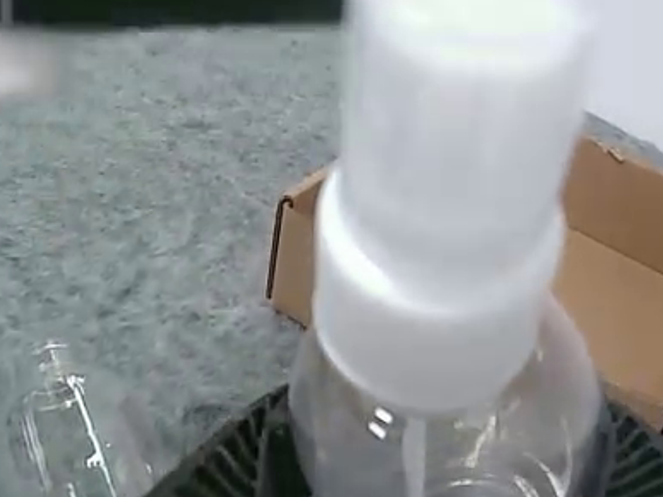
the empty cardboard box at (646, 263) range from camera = 36.0 cm.
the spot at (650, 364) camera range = 30.9 cm.
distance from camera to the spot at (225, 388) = 26.9 cm.
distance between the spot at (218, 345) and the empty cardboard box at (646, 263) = 20.9 cm.
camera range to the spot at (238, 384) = 27.1 cm.
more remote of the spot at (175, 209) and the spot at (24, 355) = The spot at (175, 209).
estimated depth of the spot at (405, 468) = 11.1 cm.
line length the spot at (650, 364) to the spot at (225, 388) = 17.3 cm.
